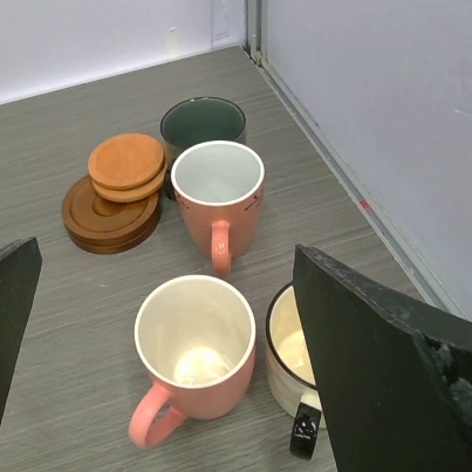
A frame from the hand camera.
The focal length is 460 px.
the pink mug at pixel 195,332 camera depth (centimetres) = 36
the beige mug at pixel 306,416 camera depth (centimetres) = 29
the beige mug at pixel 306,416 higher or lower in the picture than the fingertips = lower
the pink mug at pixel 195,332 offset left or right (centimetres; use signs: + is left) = -2
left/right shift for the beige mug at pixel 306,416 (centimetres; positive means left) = -9
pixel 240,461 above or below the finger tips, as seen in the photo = below
